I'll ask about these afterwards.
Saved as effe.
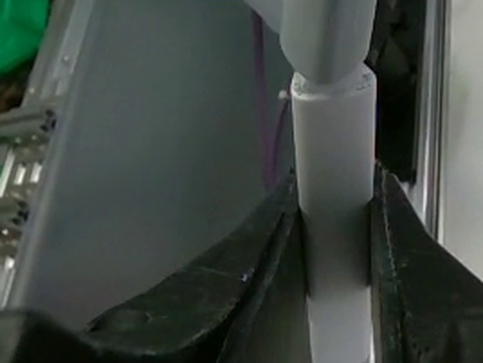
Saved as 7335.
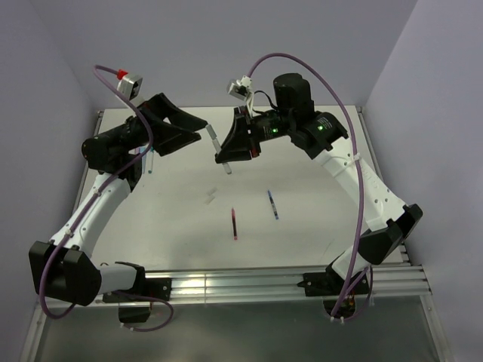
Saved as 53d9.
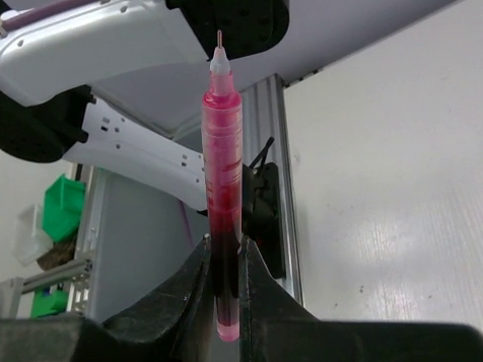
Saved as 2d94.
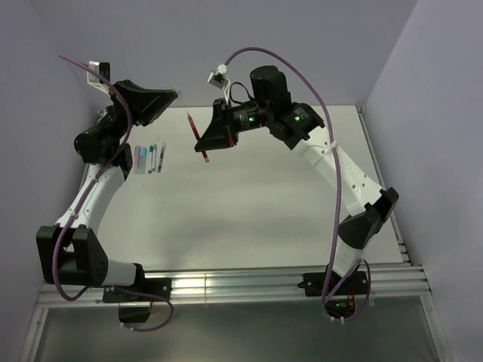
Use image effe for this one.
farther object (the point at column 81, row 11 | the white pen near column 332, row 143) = the point at column 81, row 11
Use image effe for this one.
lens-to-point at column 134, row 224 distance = 0.778 metres
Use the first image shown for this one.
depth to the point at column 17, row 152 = 0.952 metres
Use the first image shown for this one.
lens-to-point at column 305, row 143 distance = 0.111 metres
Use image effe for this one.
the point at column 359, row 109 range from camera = 0.106 metres
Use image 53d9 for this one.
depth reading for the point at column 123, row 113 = 0.827 metres
